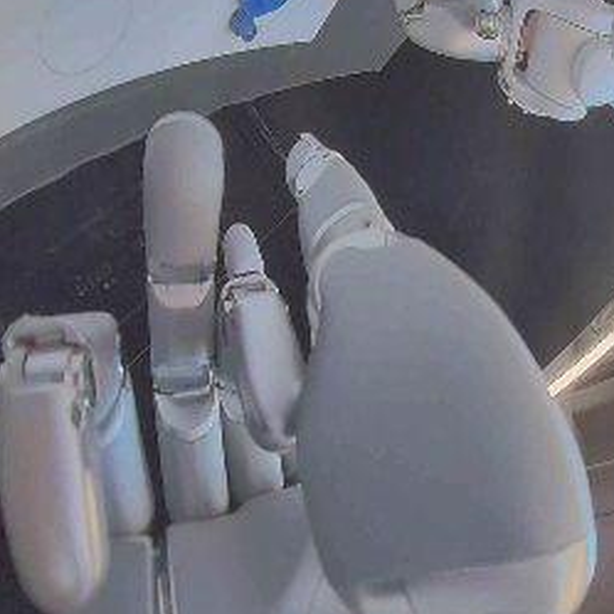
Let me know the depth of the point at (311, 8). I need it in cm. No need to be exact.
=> I'd estimate 32 cm.
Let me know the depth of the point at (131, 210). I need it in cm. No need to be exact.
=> I'd estimate 71 cm.
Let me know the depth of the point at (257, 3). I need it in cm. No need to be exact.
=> I'd estimate 24 cm.
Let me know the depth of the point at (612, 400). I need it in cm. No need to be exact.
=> I'd estimate 188 cm.
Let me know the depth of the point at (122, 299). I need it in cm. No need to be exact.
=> I'd estimate 69 cm.
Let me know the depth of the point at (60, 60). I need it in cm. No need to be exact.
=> I'd estimate 16 cm.
